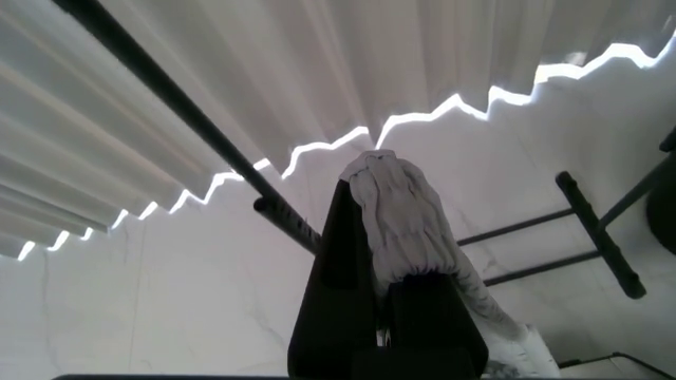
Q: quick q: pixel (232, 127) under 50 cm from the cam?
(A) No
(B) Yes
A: (A)
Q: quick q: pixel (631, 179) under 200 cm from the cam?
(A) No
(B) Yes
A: (B)
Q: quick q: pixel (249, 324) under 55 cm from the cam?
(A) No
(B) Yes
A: (A)
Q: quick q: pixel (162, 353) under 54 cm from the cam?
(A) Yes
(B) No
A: (B)
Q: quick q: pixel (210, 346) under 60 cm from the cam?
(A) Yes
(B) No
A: (B)
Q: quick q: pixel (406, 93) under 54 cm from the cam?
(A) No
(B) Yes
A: (A)
